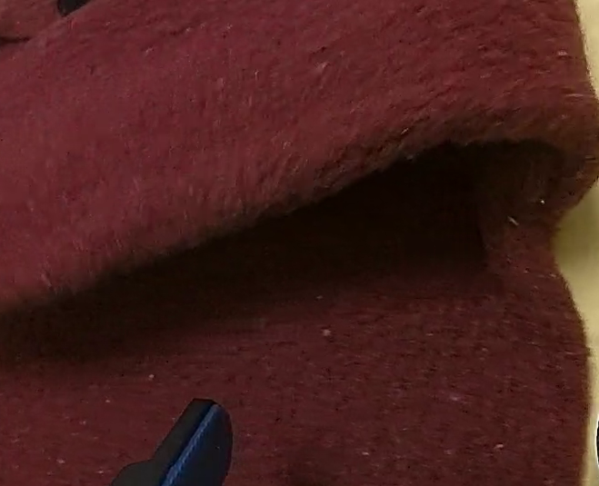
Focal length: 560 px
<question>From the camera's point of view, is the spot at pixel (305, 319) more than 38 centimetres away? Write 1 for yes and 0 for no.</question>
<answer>0</answer>
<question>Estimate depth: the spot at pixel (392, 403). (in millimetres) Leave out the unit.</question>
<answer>143</answer>
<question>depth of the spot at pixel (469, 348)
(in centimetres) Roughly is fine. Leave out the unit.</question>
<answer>14</answer>
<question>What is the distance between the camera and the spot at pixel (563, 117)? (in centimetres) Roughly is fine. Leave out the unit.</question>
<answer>11</answer>
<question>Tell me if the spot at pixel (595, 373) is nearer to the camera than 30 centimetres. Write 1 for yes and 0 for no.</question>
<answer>1</answer>
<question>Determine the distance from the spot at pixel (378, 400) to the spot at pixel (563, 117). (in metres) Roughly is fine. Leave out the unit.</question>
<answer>0.09</answer>
